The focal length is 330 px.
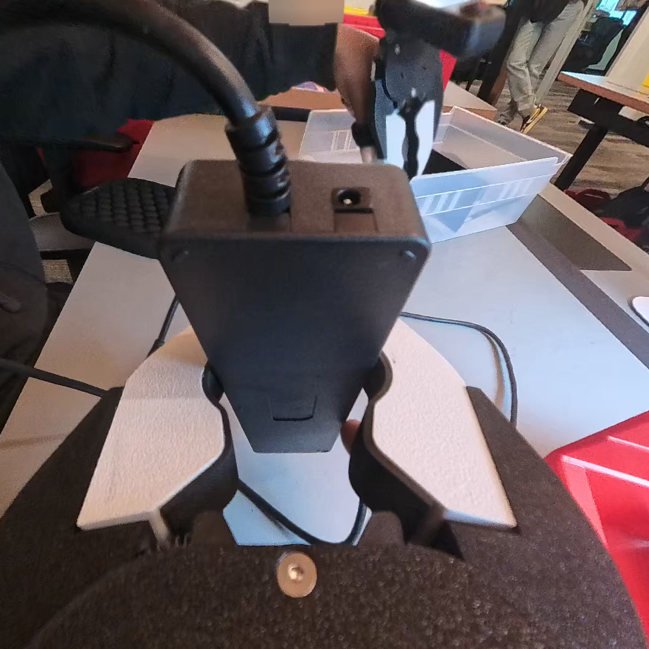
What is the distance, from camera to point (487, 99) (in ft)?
10.42

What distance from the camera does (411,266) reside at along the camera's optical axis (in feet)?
0.21

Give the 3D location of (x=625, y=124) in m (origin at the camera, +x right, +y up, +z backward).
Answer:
(1.398, 0.929, -1.742)

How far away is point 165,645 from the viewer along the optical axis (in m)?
0.04

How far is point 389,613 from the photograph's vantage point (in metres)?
0.04

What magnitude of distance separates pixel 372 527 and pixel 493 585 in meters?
0.02

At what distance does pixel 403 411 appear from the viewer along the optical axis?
8.4cm

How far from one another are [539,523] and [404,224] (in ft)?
0.19

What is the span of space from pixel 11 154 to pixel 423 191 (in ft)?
2.96

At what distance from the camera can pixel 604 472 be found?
0.670ft

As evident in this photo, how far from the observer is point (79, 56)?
0.30 m

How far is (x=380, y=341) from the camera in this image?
85 mm

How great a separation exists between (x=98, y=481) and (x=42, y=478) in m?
0.01

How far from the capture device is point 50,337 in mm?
262

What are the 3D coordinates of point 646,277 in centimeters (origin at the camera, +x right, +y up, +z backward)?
(43.0, 6.1, -49.3)

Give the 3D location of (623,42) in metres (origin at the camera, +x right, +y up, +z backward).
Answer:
(3.459, 3.273, -4.380)

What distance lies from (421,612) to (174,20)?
0.277ft
